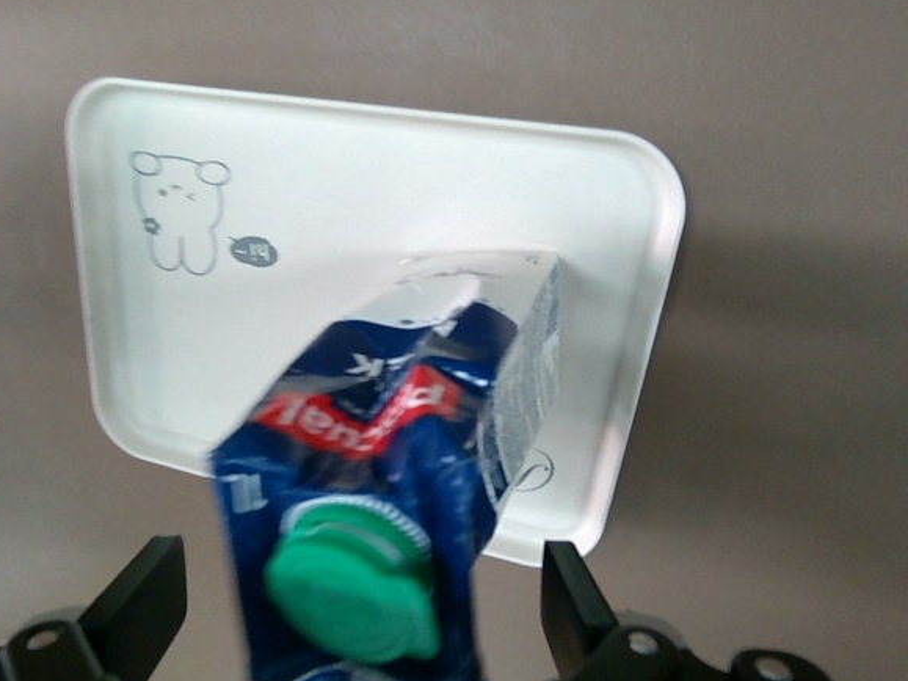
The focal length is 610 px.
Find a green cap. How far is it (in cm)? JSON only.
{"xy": [348, 575], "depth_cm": 11.2}
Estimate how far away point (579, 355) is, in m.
0.292
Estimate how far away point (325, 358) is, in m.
0.150
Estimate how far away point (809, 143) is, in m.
0.239
